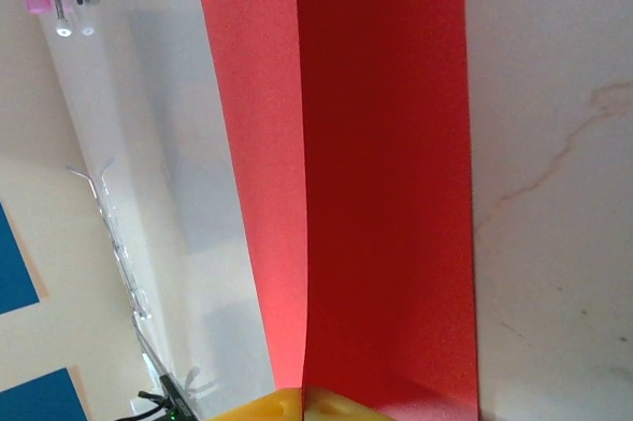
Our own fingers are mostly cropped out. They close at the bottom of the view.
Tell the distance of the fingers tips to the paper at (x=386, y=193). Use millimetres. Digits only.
50

